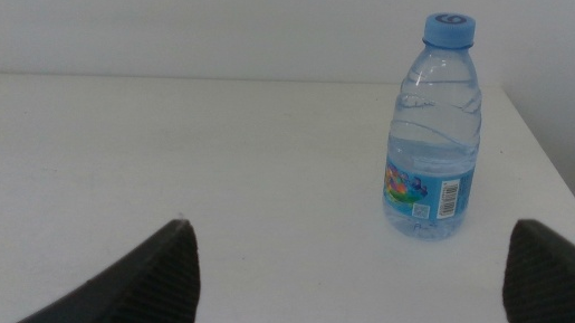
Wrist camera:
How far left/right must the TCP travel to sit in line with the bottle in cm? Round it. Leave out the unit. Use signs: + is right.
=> +7
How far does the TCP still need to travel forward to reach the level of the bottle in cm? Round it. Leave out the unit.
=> 22
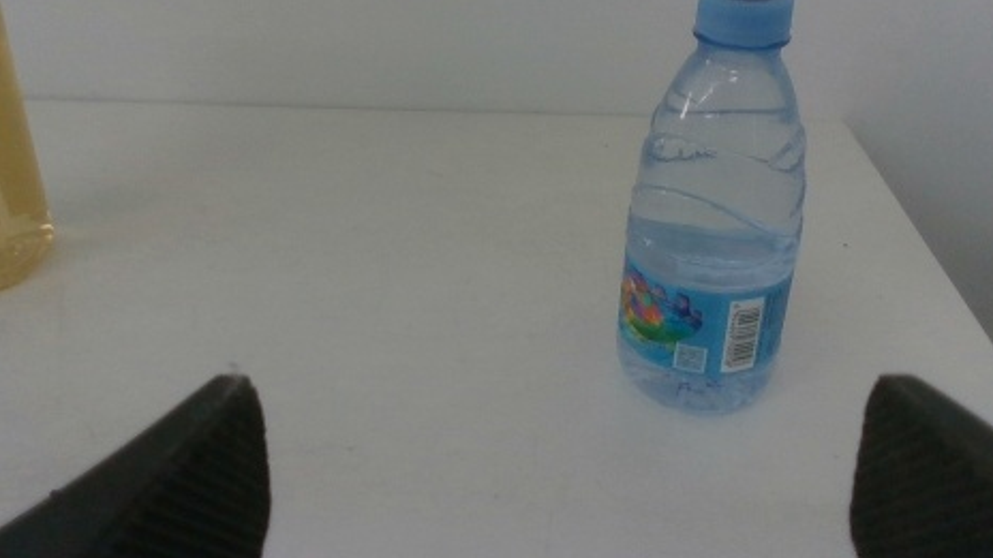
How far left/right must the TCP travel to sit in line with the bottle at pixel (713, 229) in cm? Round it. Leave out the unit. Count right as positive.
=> +7
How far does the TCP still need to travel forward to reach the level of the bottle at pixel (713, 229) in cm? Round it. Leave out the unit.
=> 22
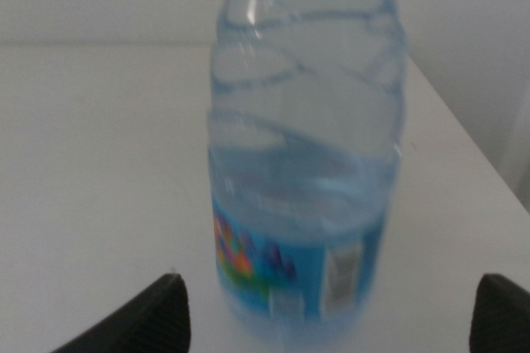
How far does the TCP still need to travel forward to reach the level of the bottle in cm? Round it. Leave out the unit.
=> 3
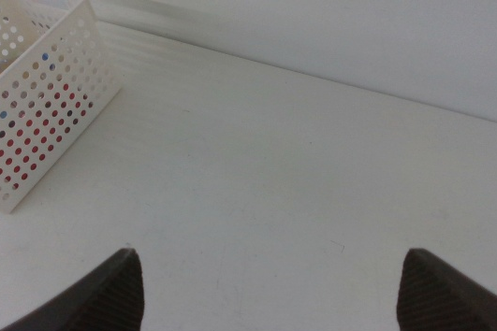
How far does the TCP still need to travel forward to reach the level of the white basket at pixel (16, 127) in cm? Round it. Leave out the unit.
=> 35
